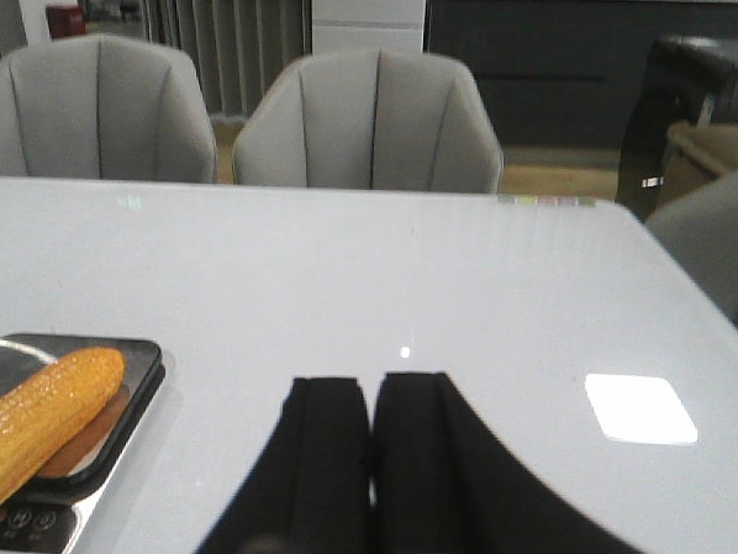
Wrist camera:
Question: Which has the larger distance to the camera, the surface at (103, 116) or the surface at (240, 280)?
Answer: surface at (103, 116)

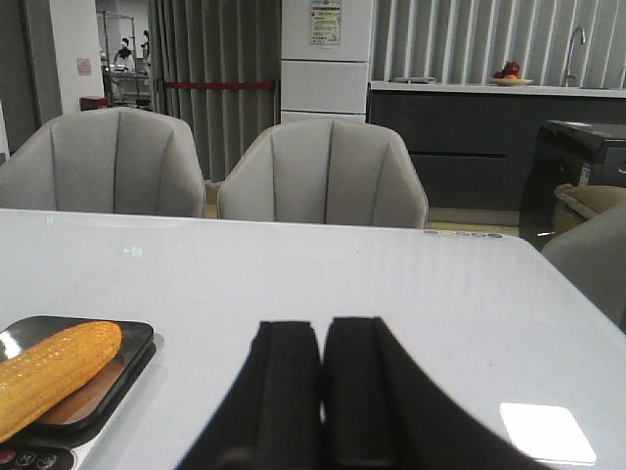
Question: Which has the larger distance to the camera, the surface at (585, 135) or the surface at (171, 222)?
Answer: surface at (585, 135)

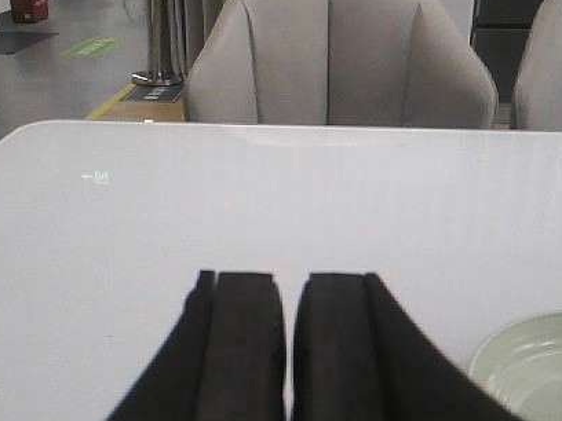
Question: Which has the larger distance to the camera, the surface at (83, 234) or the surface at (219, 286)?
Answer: surface at (83, 234)

